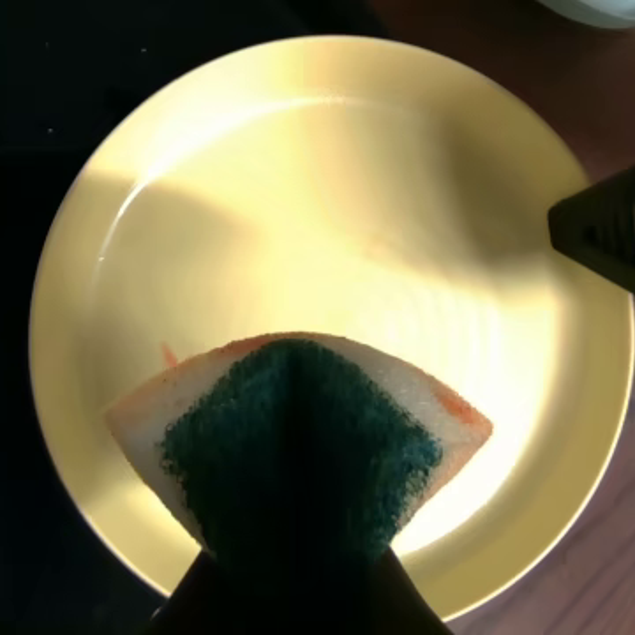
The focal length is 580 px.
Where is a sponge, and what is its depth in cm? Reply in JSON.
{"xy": [295, 438], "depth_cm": 7.1}
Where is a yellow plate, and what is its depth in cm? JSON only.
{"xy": [314, 194], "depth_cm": 18.8}
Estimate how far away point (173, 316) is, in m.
0.18
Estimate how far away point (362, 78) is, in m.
0.18
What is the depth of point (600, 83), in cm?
31.4
